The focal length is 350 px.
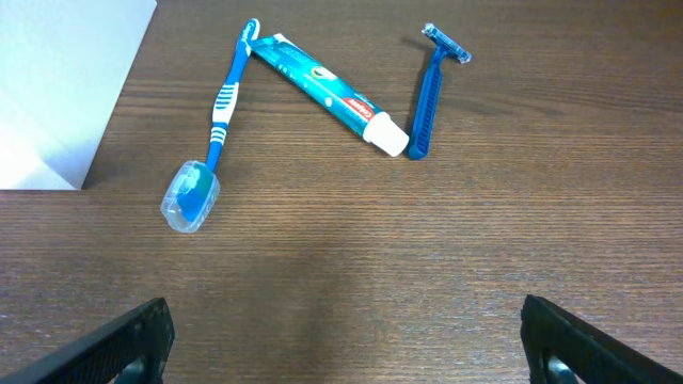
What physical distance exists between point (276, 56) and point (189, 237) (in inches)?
5.68

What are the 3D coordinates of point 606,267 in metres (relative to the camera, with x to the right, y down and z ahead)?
(0.153, 0.044, 0.196)

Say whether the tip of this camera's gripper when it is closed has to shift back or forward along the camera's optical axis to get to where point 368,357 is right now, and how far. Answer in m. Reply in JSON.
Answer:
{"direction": "forward", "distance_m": 0.074}

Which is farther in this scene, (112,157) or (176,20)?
(176,20)

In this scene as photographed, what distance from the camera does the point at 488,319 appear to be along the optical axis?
0.589 feet

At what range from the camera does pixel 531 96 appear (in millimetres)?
262

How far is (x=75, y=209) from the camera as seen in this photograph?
0.664ft

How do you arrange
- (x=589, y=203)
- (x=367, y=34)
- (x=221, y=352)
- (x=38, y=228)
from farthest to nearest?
(x=367, y=34) > (x=589, y=203) > (x=38, y=228) > (x=221, y=352)

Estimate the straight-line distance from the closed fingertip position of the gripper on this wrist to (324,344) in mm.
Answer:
87

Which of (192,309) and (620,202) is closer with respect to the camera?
(192,309)

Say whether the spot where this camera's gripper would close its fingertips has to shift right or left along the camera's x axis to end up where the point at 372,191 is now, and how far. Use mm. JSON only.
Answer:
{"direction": "right", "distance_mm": 22}

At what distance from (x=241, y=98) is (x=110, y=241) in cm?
12.6

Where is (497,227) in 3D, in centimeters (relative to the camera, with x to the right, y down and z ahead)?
(9.5, 2.2, 20.6)

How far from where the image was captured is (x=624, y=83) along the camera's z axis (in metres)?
0.273

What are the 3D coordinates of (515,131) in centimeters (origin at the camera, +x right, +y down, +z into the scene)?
(12.6, -4.2, 24.4)

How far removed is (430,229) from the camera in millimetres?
204

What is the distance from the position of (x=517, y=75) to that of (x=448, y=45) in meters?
0.061

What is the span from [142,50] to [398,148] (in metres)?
0.219

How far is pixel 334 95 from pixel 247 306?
140mm

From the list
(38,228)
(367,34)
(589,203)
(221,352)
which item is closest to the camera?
(221,352)

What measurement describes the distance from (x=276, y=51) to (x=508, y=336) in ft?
0.774

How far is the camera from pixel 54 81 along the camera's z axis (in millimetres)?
189

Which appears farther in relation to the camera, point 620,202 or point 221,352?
point 620,202

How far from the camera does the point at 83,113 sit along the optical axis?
0.213 meters

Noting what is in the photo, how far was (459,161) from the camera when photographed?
0.752 ft

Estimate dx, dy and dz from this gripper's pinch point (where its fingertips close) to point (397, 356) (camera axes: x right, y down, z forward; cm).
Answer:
(2.9, 4.7, 7.5)

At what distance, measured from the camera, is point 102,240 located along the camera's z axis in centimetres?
19.4
